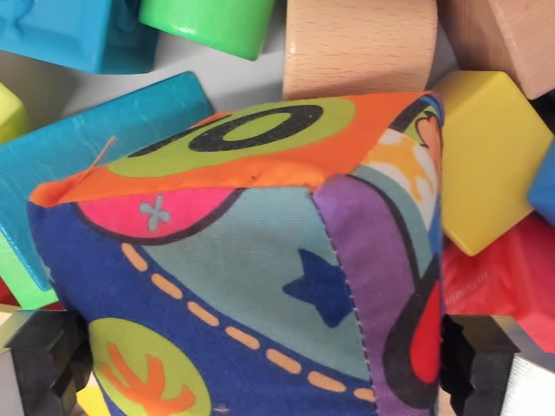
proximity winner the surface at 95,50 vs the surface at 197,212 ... The surface at 197,212
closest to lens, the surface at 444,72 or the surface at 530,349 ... The surface at 530,349
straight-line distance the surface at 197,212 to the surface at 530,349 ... 0.071 m
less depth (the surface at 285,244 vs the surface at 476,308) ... The surface at 285,244
